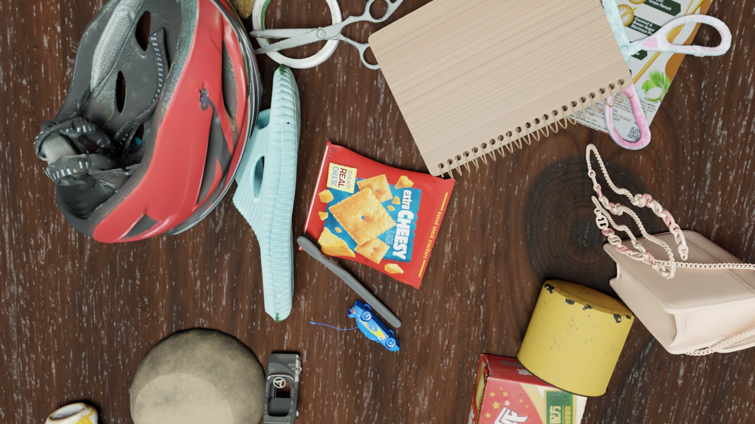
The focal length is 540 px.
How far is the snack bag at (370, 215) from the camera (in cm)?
60.0
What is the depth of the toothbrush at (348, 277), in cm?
61.7
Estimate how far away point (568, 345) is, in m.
0.55
